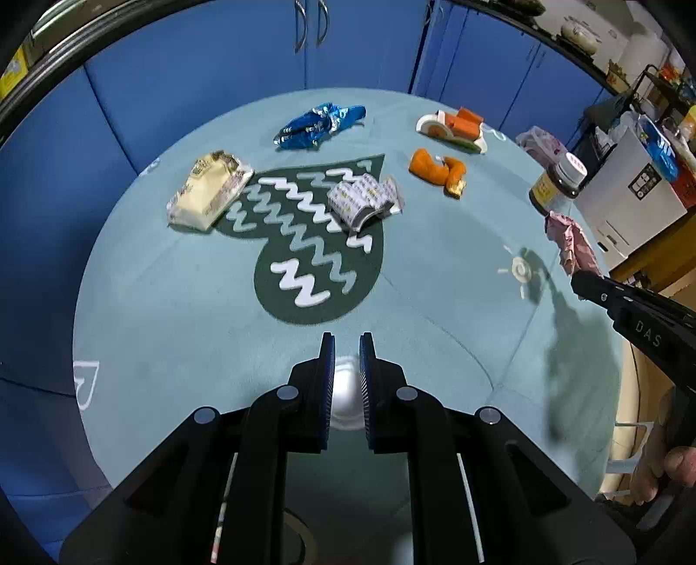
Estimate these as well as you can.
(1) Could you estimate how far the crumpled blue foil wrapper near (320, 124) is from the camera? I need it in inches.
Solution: approx. 8.6 in
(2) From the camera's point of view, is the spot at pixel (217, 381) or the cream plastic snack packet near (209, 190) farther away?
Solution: the cream plastic snack packet near (209, 190)
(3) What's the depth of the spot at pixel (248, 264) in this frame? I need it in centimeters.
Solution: approx. 17.5 cm
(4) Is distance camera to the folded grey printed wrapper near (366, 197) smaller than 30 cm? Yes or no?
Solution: yes
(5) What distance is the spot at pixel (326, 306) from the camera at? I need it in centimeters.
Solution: approx. 16.6 cm
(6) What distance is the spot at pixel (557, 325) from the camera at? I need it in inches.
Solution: approx. 6.7 in
